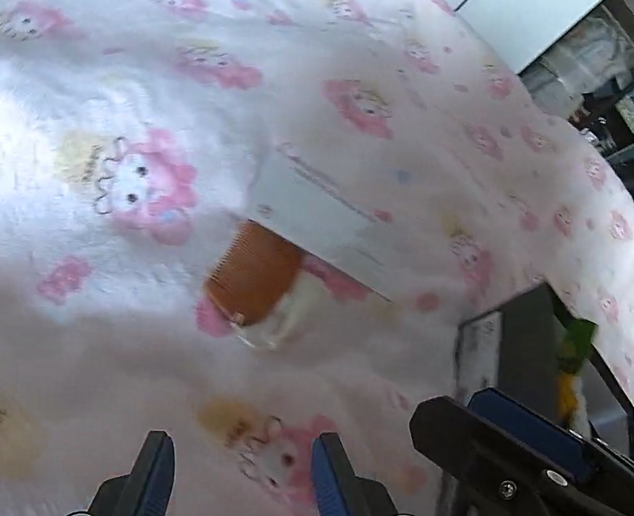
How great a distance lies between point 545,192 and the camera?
2.555 feet

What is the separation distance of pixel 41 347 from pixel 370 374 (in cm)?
22.1

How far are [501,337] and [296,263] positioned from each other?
20.2cm

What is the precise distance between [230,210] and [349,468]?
8.97 inches

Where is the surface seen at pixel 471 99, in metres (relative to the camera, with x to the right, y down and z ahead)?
(0.315, -0.323, 0.780)

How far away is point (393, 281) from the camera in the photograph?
1.185ft

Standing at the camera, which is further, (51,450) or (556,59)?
(556,59)

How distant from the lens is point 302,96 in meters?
0.408

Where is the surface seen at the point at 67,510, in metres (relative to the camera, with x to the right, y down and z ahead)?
(-0.095, 0.096, 0.123)

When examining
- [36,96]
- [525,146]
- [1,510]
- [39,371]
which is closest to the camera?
[1,510]

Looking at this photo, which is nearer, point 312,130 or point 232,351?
point 232,351

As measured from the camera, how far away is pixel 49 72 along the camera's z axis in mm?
236

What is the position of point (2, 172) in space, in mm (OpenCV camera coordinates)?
(-178, -59, 198)

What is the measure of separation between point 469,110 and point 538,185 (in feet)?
0.643

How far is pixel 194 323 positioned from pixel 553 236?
733 mm

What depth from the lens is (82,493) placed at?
5.27 inches

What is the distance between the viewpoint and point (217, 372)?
0.238 meters

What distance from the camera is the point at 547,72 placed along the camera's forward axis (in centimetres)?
166.0

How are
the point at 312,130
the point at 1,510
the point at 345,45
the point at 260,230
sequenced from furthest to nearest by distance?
1. the point at 345,45
2. the point at 312,130
3. the point at 260,230
4. the point at 1,510

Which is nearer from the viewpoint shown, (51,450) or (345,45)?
(51,450)

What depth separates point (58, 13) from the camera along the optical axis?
290 millimetres

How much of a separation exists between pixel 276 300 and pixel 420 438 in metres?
0.185

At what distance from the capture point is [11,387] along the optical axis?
14.8cm
